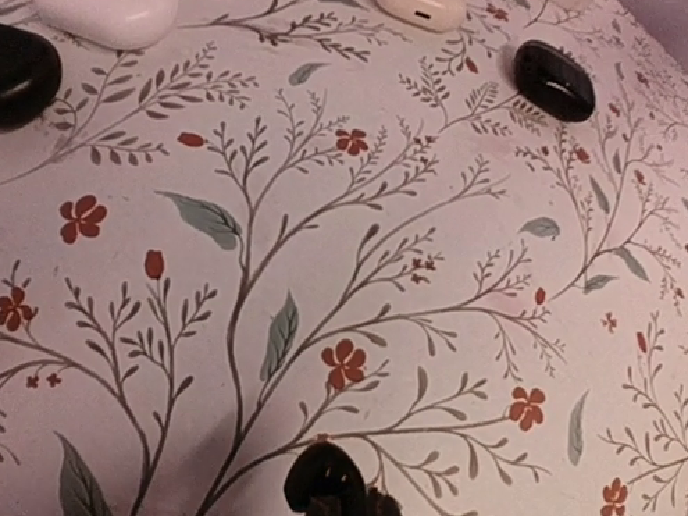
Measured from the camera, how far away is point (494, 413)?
15.6 cm

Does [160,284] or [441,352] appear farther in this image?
[441,352]

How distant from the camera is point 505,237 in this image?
0.630 feet

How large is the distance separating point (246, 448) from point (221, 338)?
0.109 feet

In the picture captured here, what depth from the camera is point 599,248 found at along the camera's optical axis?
0.214m

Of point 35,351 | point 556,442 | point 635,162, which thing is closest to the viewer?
point 35,351

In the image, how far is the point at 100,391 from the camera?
11.8 cm

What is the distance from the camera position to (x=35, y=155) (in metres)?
0.137

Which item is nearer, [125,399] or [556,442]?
[125,399]

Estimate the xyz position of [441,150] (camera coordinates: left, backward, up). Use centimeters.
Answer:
(-4.2, -20.0, 4.7)

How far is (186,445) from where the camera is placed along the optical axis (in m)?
0.120

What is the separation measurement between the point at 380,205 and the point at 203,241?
0.067 meters

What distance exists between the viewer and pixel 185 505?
0.113 meters

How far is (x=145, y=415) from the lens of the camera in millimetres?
120

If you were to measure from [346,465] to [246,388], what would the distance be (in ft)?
0.147

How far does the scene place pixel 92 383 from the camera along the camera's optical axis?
0.118 meters

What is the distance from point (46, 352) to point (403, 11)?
22.1cm

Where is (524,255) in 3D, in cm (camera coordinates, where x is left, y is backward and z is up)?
(-7.7, -19.2, 0.1)

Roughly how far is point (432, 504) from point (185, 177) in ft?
0.443

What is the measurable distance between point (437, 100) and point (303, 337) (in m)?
0.133

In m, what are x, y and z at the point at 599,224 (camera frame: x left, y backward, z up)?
(-0.132, -0.221, 0.018)

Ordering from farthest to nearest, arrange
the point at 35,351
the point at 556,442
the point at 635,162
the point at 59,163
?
the point at 635,162, the point at 556,442, the point at 59,163, the point at 35,351

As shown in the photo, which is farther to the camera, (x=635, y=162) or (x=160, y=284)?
(x=635, y=162)
